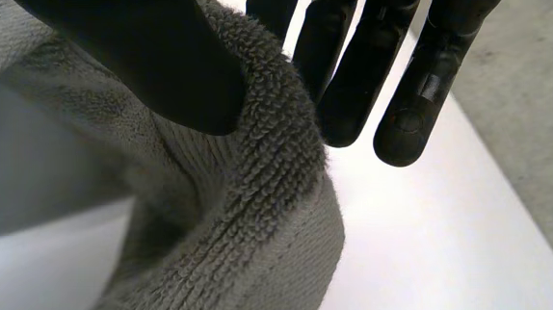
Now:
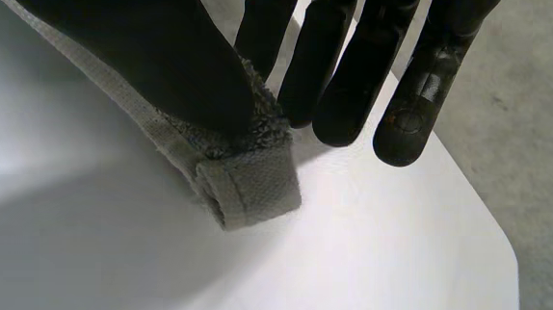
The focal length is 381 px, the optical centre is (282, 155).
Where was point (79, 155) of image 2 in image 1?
[90, 219]
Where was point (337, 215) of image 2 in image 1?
[364, 286]
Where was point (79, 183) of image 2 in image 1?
[85, 247]
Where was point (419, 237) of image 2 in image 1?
out of view
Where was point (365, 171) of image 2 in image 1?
[409, 236]
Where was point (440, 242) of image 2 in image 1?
out of view
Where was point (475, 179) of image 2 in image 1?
out of view
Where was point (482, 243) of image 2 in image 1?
out of view
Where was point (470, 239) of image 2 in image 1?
out of view
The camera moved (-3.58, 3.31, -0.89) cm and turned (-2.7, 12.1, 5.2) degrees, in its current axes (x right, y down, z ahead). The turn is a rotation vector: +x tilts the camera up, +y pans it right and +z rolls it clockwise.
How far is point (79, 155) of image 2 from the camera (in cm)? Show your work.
Match in image 1: (90, 219)
Lens distortion: small
Without the rotation = (90, 219) rotated by (2.7, -12.1, -5.2) degrees = (-15, 232)
Disparity in x = -15 - 79 = -94 px
Pixels from centre = -15 - 282 = -297 px
Depth = (focal length * move right - pixels from centre * move ahead) / disparity = (381 * (-3.58) - (-297) * (-0.89)) / (-94) = (-1363.98 - 264.33) / (-94) = -1628.31 / (-94) = 17.3 cm
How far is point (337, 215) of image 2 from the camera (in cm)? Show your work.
Match in image 1: (364, 286)
Lens distortion: small
Without the rotation = (364, 286) rotated by (2.7, -12.1, -5.2) degrees = (292, 259)
Disparity in x = 292 - 337 = -45 px
Pixels from centre = 292 - 282 = 10 px
Depth = (focal length * move right - pixels from centre * move ahead) / disparity = (381 * (-3.58) - 10 * (-0.89)) / (-45) = (-1363.98 - (-8.9)) / (-45) = -1355.08 / (-45) = 30.1 cm
